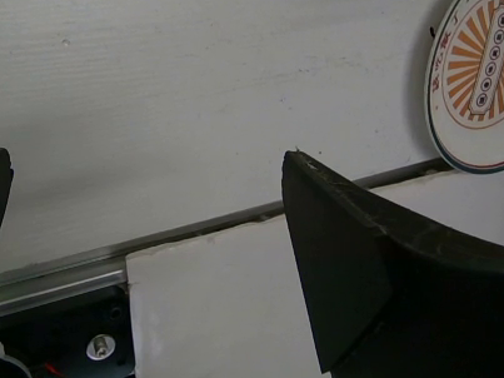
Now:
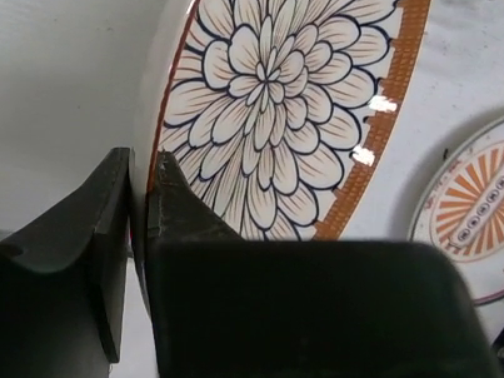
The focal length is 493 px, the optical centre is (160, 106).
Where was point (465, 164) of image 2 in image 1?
[456, 34]
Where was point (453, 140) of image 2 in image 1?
[434, 16]
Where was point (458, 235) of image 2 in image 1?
[476, 102]
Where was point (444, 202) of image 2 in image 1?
[450, 77]
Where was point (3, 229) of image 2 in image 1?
[43, 262]
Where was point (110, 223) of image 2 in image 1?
on the gripper
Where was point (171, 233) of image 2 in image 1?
on the gripper
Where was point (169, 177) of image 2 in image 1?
on the gripper
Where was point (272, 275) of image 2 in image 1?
on the gripper
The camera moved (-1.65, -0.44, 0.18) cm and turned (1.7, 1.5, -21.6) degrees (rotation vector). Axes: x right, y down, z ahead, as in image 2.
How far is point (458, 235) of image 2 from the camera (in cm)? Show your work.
In image 1: (476, 102)
Lens distortion: small
With the camera's turn undone = (476, 102) rotated by (-1.7, -1.5, 21.6) degrees = (436, 229)
Disparity in x = 436 - 458 = -22 px
Pixels from centre = 436 - 160 = 276 px
Depth = (focal length * move right - pixels from centre * move ahead) / disparity = (493 * (-1.65) - 276 * 0.18) / (-22) = (-813.45 - 49.68) / (-22) = -863.13 / (-22) = 39.2 cm
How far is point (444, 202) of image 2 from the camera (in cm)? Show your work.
In image 1: (450, 77)
Lens distortion: small
With the camera's turn undone = (450, 77) rotated by (-1.7, -1.5, 21.6) degrees = (421, 197)
Disparity in x = 421 - 444 = -23 px
Pixels from centre = 421 - 160 = 261 px
Depth = (focal length * move right - pixels from centre * move ahead) / disparity = (493 * (-1.65) - 261 * 0.18) / (-23) = (-813.45 - 46.98) / (-23) = -860.43 / (-23) = 37.4 cm
